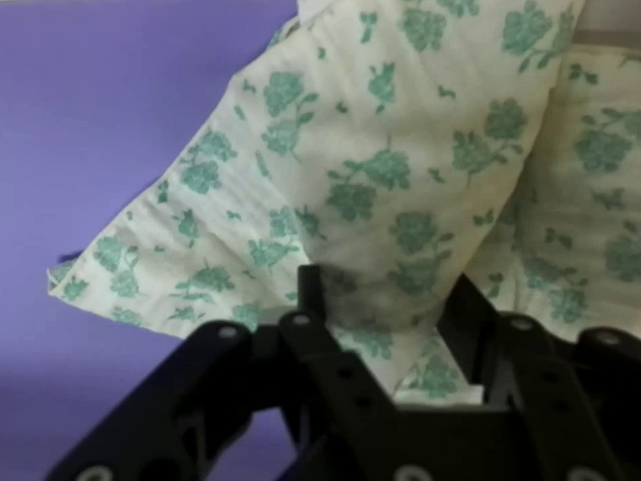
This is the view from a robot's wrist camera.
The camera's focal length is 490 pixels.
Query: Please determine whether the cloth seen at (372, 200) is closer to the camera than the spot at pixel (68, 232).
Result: yes
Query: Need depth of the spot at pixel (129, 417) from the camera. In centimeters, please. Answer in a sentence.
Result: The z-distance from the camera to the spot at pixel (129, 417) is 8.8 centimeters.
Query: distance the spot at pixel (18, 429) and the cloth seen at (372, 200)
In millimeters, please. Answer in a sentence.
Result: The vector from the spot at pixel (18, 429) to the cloth seen at (372, 200) has a length of 218 millimeters.
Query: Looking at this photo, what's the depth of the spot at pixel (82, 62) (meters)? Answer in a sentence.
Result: The camera sees the spot at pixel (82, 62) at a depth of 0.175 meters.
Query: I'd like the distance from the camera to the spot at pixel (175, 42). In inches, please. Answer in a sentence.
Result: In camera coordinates, the spot at pixel (175, 42) has a depth of 6.8 inches.
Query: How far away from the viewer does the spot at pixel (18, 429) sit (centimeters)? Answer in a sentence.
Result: The distance from the camera to the spot at pixel (18, 429) is 23.9 centimeters.
